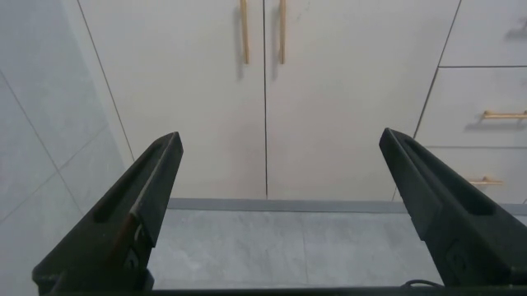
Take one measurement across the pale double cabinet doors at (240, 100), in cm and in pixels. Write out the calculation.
Actual size ≈ 80.0 cm
Opposite edges: (114, 100), (424, 100)
Apparent size = 424 − 114 = 310 px
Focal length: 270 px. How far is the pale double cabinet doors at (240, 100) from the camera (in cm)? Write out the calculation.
Distance = focal length × actual size / apparent size = 270 × 80.0 / 310 = 69.7 cm
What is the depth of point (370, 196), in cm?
88.8
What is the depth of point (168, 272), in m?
0.825
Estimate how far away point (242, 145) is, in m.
0.780
